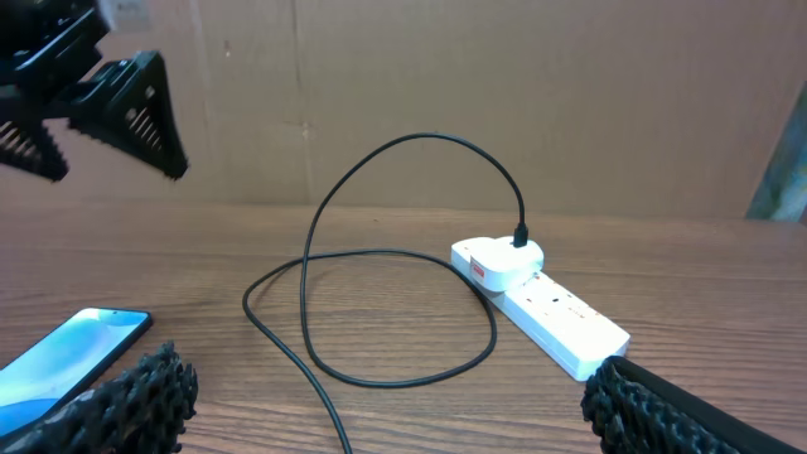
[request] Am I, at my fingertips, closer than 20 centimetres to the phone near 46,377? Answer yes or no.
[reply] No
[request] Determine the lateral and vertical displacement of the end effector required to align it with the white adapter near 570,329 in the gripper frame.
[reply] 14.4 centimetres right / 15.4 centimetres down
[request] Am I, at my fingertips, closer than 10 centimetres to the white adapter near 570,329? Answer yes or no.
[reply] No
